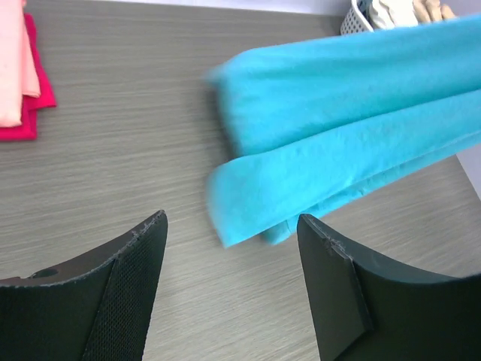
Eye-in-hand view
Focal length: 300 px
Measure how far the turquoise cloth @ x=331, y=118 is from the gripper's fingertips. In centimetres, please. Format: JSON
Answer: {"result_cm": 36.3}
